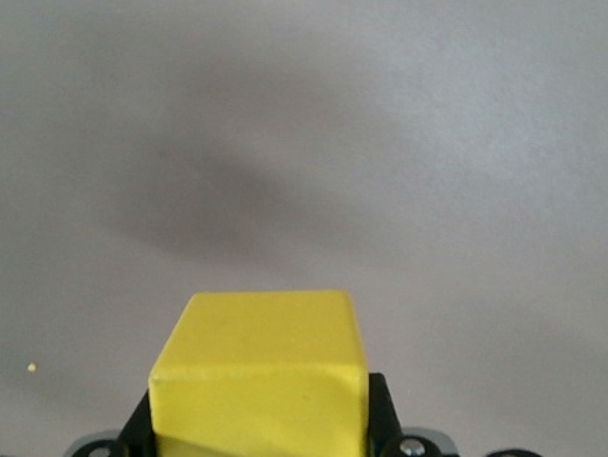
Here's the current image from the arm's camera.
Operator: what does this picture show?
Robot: a yellow block between the black parts of a gripper, in front of a plain grey surface.
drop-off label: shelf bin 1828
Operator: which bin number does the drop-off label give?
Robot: bin 1828
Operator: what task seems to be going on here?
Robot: gripping or moving a block
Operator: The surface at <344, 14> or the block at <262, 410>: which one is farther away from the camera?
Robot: surface at <344, 14>
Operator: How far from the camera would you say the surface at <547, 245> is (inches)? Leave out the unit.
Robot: 12.0
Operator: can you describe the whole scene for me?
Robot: a bright yellow block sits at the bottom of the view, with black gripper parts and screws on either side of it. behind it is a mostly bare grey surface with soft shadows, plus a tiny yellowish speck off to the left.
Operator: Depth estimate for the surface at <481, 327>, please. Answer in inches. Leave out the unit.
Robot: 12.6
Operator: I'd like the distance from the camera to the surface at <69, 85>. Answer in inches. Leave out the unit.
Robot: 11.8
